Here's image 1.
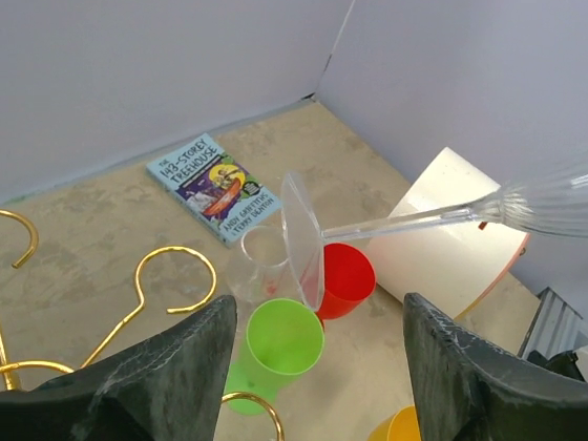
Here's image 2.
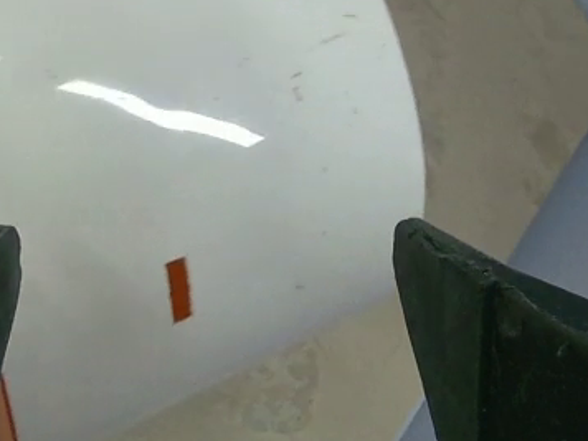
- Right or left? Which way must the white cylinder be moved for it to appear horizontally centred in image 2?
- Right
